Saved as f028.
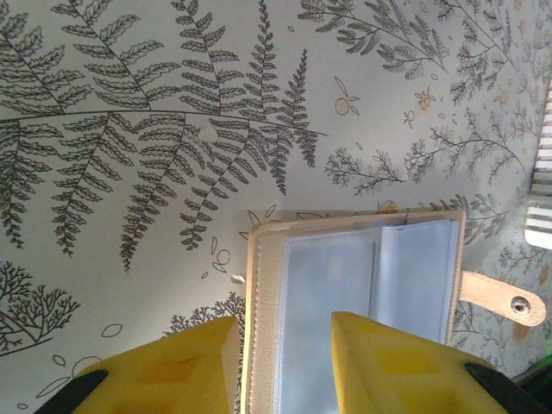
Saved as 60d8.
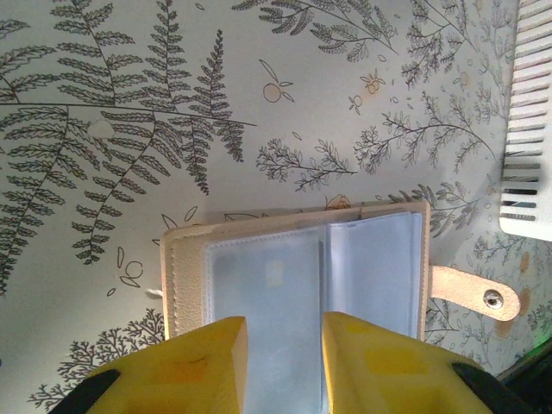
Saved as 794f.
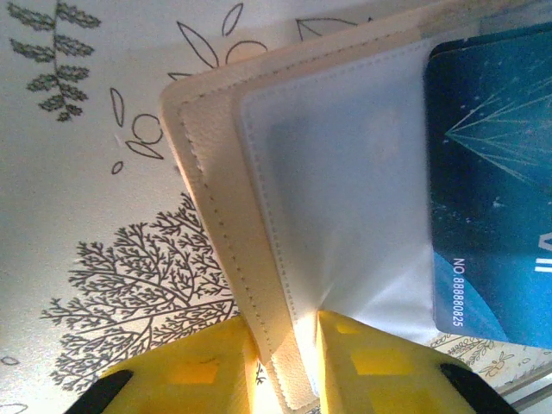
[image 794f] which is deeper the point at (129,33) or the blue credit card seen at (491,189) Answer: The blue credit card seen at (491,189)
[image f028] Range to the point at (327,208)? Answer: 159 mm
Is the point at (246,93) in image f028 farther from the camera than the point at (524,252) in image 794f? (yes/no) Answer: Yes
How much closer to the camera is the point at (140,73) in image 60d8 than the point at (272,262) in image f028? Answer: 24 mm
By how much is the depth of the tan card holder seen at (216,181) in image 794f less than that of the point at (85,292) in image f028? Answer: 39 mm
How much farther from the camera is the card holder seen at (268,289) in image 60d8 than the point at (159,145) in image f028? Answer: 22 mm
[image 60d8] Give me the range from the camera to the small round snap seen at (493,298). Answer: 192 mm
